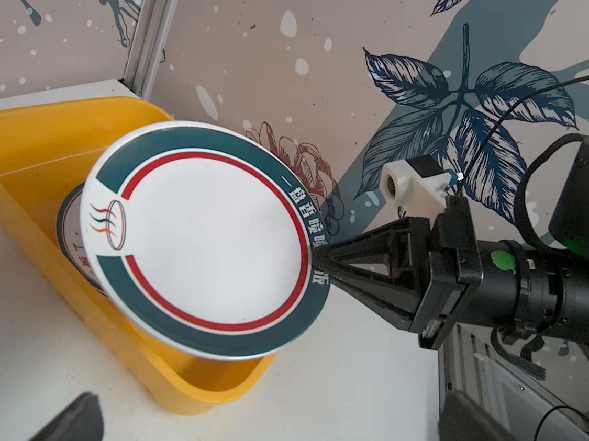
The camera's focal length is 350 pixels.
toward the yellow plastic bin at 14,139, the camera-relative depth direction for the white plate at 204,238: farther
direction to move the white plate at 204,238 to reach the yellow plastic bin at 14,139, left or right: left
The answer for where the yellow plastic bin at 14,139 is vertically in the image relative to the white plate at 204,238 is up.
